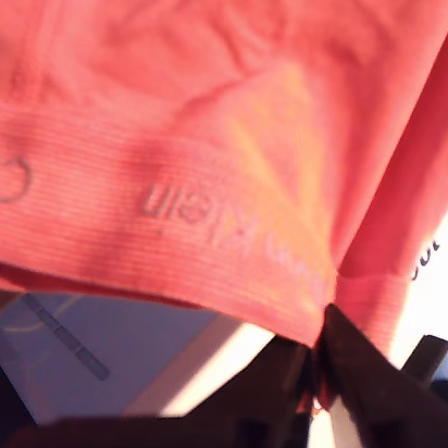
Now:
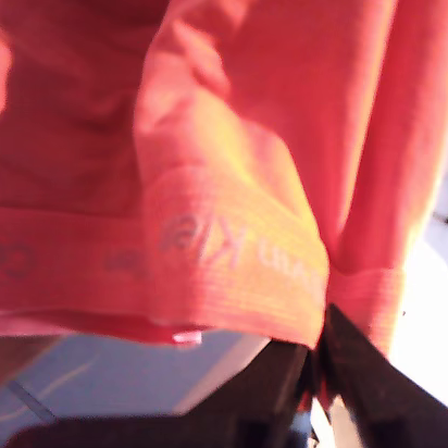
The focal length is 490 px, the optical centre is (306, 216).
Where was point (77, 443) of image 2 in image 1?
on the gripper
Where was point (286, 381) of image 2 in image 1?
on the gripper
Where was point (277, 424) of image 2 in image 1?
on the gripper
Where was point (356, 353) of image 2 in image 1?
on the gripper
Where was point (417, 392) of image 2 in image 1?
on the gripper
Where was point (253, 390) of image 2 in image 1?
on the gripper
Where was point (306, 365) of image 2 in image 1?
on the gripper
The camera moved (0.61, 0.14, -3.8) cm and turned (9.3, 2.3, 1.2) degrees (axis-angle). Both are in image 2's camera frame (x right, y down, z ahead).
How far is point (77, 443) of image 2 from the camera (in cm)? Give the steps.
Match in image 1: it moves with the camera, so can't triangulate
Depth ≈ 5.5 cm
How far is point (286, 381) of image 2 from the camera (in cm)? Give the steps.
Match in image 1: it moves with the camera, so can't triangulate
Depth ≈ 9.0 cm
